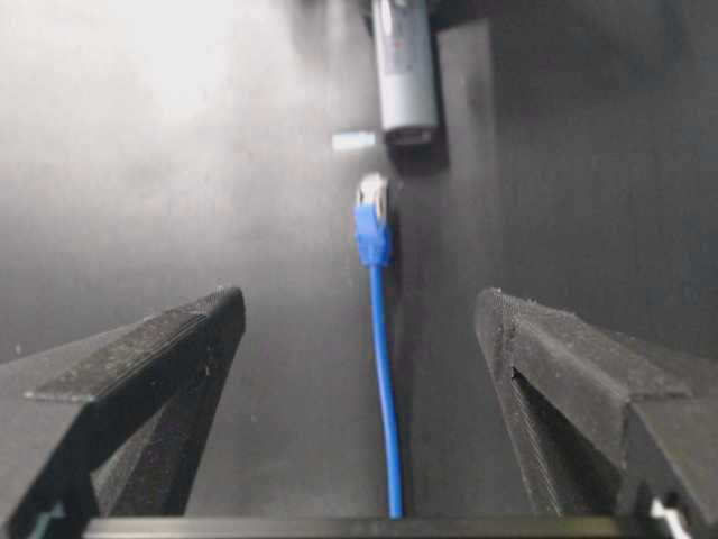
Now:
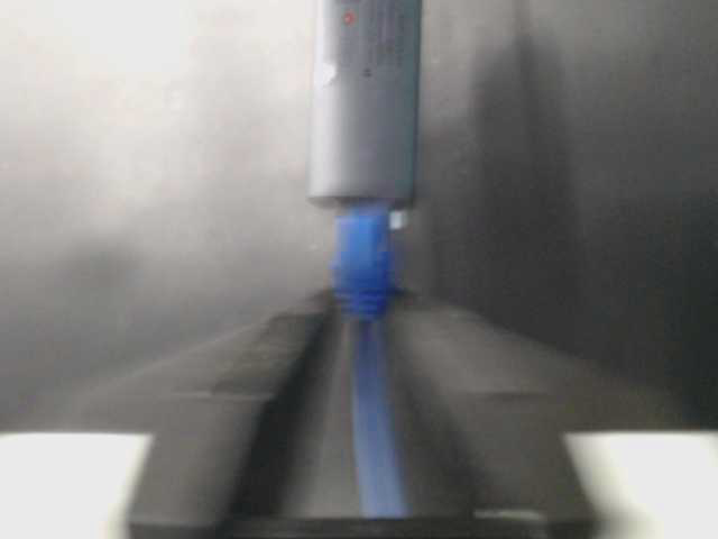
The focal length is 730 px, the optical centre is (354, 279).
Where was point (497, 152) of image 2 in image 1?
[445, 91]
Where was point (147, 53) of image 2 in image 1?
[192, 15]
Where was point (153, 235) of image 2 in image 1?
[192, 143]
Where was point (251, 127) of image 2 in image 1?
[268, 69]
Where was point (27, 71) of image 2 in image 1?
[101, 24]
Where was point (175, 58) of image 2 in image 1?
[213, 19]
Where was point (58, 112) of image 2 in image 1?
[124, 55]
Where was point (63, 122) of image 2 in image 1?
[127, 62]
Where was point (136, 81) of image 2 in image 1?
[183, 34]
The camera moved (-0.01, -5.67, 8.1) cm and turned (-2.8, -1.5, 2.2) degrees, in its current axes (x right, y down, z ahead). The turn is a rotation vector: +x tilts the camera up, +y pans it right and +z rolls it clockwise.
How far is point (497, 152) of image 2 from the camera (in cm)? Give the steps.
In image 1: (445, 91)
Lens distortion: small
Without the rotation = (445, 91) rotated by (2.8, 1.5, -2.2) degrees = (458, 48)
Parallax in y = 48 - 152 = -104 px
Pixels from centre = 48 - 279 = -231 px
Depth = (focal length * move down - pixels from centre * move ahead) / parallax = (730 * (-5.67) - (-231) * 8.1) / (-104) = (-4139.1 - (-1871.1)) / (-104) = -2268 / (-104) = 21.8 cm
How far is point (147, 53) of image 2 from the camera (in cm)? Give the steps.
In image 1: (192, 15)
Lens distortion: small
Without the rotation = (192, 15) rotated by (2.8, 1.5, -2.2) degrees = (198, -18)
Parallax in y = -18 - 53 = -71 px
Pixels from centre = -18 - 279 = -297 px
Depth = (focal length * move down - pixels from centre * move ahead) / parallax = (730 * (-5.67) - (-297) * 8.1) / (-71) = (-4139.1 - (-2405.7)) / (-71) = -1733.4 / (-71) = 24.4 cm
